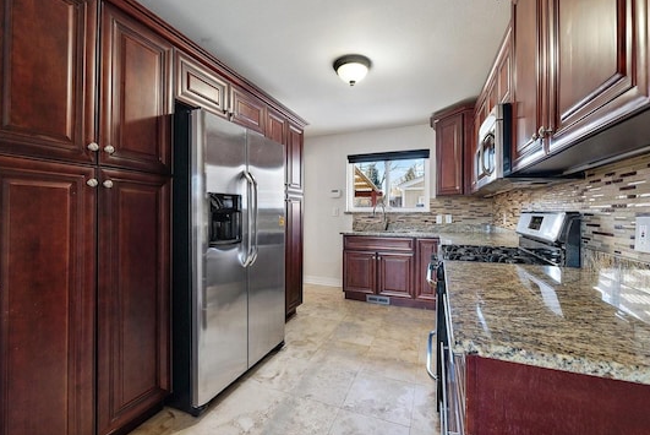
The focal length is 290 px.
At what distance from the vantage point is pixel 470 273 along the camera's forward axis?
121 cm

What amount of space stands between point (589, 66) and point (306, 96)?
8.08ft

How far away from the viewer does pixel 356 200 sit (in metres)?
4.38

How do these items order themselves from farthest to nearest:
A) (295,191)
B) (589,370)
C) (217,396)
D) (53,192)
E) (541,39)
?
1. (295,191)
2. (217,396)
3. (53,192)
4. (541,39)
5. (589,370)

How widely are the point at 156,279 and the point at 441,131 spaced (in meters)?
3.13

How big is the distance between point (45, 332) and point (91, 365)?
267 millimetres

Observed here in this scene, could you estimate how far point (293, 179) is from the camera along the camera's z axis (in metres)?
3.15

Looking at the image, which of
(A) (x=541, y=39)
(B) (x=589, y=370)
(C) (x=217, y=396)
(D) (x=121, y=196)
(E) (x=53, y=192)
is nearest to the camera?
(B) (x=589, y=370)

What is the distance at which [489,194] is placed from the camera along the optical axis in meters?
3.08

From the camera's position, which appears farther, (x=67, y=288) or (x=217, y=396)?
(x=217, y=396)

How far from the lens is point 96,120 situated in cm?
139

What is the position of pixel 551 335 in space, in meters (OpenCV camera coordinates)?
(0.47, 0.24, 0.60)

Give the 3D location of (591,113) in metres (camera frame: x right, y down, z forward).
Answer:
(0.66, -0.26, 0.69)

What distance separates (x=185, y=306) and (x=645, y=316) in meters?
1.92

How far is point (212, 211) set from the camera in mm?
1843

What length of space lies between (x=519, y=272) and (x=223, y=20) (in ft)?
6.75

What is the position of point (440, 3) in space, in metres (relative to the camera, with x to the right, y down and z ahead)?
(0.62, -1.15, 1.53)

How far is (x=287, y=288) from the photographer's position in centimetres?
303

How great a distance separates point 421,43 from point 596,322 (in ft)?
6.20

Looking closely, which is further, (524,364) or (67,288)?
(67,288)

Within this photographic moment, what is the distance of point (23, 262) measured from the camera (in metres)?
1.18

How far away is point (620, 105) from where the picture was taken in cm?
59

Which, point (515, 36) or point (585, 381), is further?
point (515, 36)
